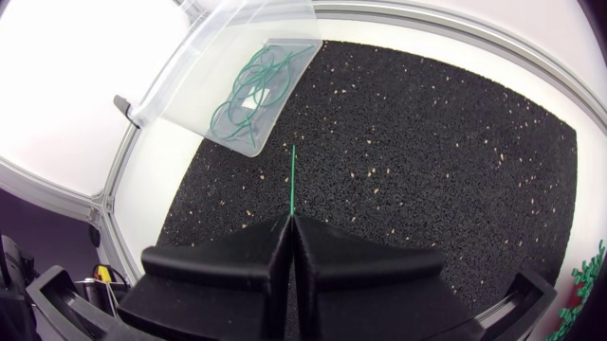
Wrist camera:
How much further from the lens than the spot at (380, 139) is the spot at (135, 242)?
Options: 15.2 centimetres | 8.4 centimetres
15.2 centimetres
How much further from the lens than the spot at (406, 206) is the spot at (400, 94)?
Options: 8.0 centimetres | 4.3 centimetres
4.3 centimetres
How much further from the lens than the spot at (171, 106) is the spot at (229, 103)?
Options: 6.9 centimetres | 3.5 centimetres | 13.6 centimetres
6.9 centimetres
What distance separates the spot at (175, 64) from the camera?
Options: 26.6 centimetres | 13.4 centimetres | 52.6 centimetres | 6.8 centimetres
13.4 centimetres
How far off is the spot at (400, 94) from the spot at (406, 206)?
Options: 14.0 centimetres | 25.6 centimetres | 4.2 centimetres | 7.6 centimetres
14.0 centimetres
